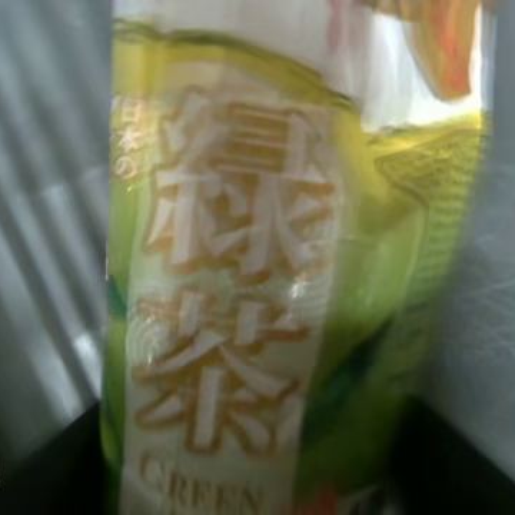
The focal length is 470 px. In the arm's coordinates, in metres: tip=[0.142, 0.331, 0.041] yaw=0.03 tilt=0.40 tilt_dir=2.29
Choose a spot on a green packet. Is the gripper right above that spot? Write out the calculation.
Green packet: pixel (289, 213)
Where the gripper would land: (243, 423)
Offset right in the image: about 0.012 m
Offset up in the image: about 0.045 m
Image right, in the arm's axes = (cos(yaw), sin(yaw)) = (cos(0.03), sin(0.03)) = (1.000, 0.030)
Image up, in the arm's axes = (-sin(yaw), cos(yaw)) = (-0.030, 1.000)
Move = offset right * image right + offset up * image up = 0.012 * (1.000, 0.030) + 0.045 * (-0.030, 1.000) = (0.011, 0.045) m
Target = tip + move = (0.142, 0.331) + (0.011, 0.045) = (0.153, 0.376) m
Distance to move = sqrt(0.011^2 + 0.045^2) = 0.046 m
Lined up (within 0.02 m)? 0.046 >= 0.02, so no
